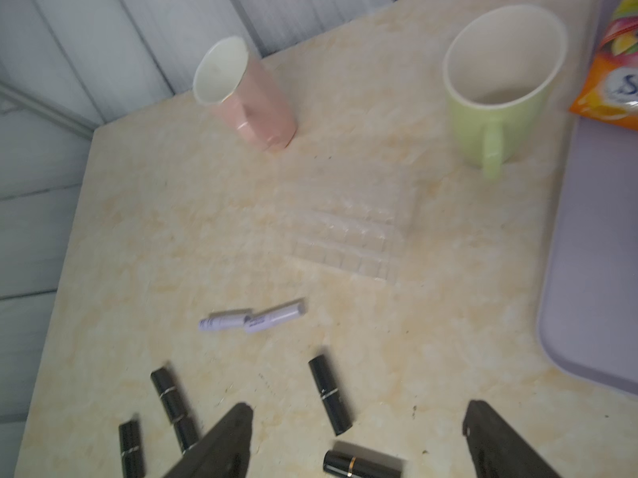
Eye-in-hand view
<question>If the two objects switched spots, which would shift right in the camera's view, the pink mug at [227, 63] or the green mug at [504, 58]?
[a] the green mug [b] the pink mug</question>
<answer>b</answer>
<question>Should a hand pushing the green mug at [504, 58] toward the gripper rest on its right side, camera's view?
[a] yes [b] no</question>
<answer>a</answer>
